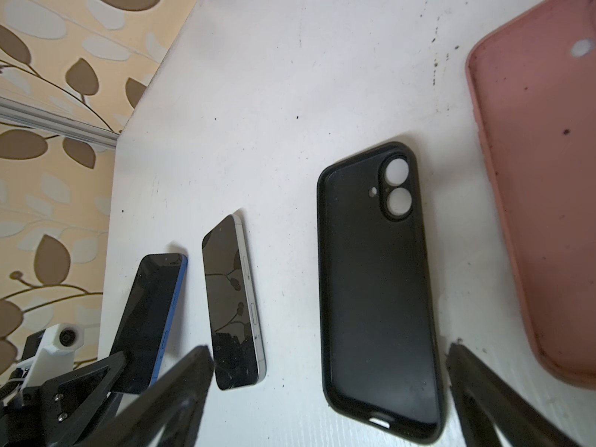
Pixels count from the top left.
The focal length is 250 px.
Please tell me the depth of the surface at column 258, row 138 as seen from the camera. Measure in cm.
26.6 cm
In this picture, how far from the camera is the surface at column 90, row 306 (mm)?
683 mm
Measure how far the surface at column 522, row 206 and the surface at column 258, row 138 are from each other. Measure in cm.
23.0 cm
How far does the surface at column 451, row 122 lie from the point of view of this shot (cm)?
13.0 cm
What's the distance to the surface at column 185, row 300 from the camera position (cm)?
34.0 cm
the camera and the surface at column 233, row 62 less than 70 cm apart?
yep
